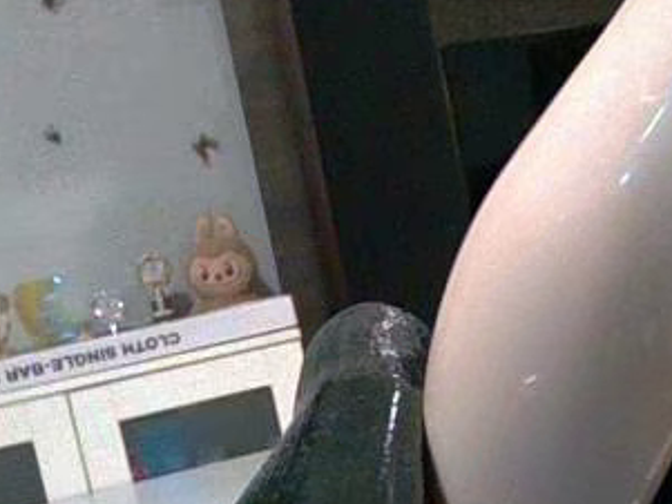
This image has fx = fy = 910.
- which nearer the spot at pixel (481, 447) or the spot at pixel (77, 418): The spot at pixel (481, 447).
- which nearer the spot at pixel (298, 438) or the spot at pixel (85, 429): The spot at pixel (298, 438).
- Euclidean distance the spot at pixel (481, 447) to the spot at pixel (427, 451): 0.6 centimetres.
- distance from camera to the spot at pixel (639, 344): 5.9 centimetres.
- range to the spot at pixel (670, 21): 6.0 centimetres.
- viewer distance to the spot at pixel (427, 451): 6.8 centimetres.
